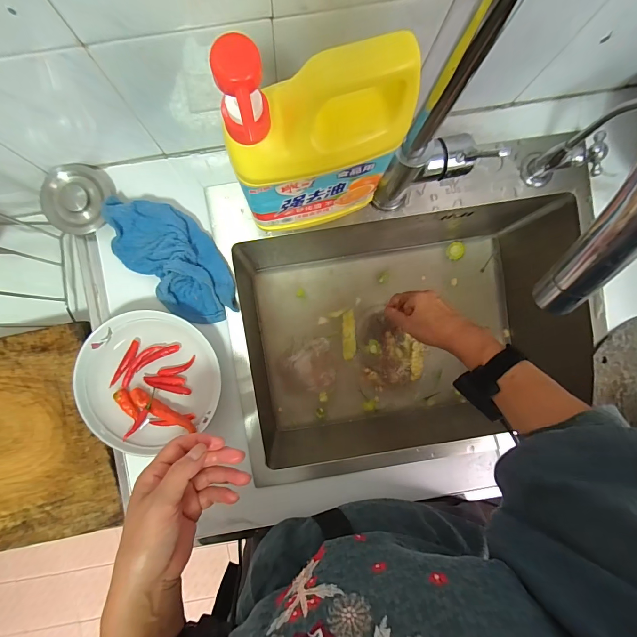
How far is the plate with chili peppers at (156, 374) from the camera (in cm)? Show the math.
Opposite edges: (72, 382), (221, 382)
Real size ≈ 18.7 cm
Apparent size = 221 - 72 = 149 px
Focal length ≈ 350 px
Depth = focal length * real size / apparent size = 350 * 18.7 / 149 = 43.9 cm
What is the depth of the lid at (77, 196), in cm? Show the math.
Opposite edges: (39, 194), (116, 194)
Real size ≈ 9.6 cm
Apparent size = 116 - 39 = 77 px
Depth = focal length * real size / apparent size = 350 * 9.6 / 77 = 43.6 cm
